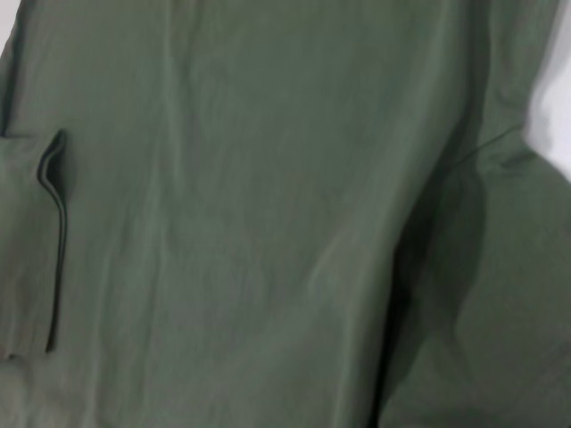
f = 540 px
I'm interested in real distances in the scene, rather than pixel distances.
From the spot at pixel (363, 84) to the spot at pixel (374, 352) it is 5.3 in.
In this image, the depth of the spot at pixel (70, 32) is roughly 18.6 in.
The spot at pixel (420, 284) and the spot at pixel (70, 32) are 15.5 in apart.
